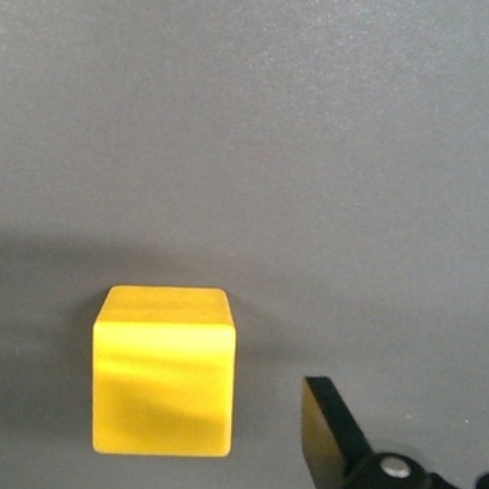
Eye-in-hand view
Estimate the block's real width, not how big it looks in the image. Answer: 5.0 cm
